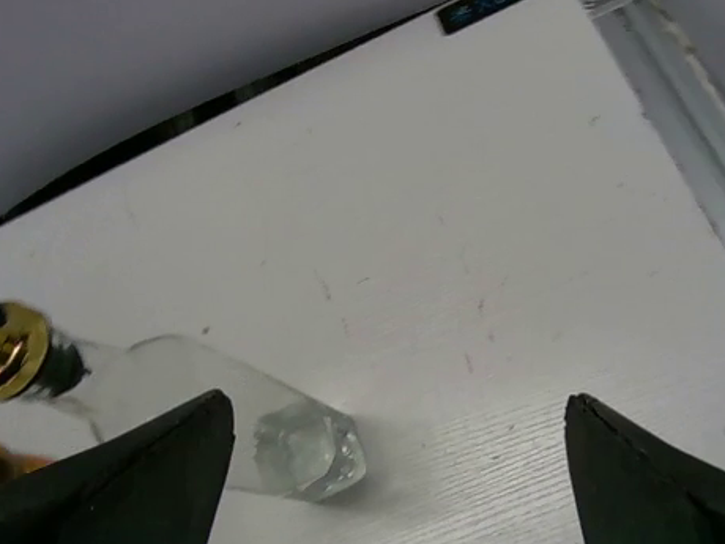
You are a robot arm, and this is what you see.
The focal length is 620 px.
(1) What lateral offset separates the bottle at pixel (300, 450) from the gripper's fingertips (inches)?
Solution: Left 2.6 inches
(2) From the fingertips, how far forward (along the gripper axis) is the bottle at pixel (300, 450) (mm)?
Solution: 95 millimetres
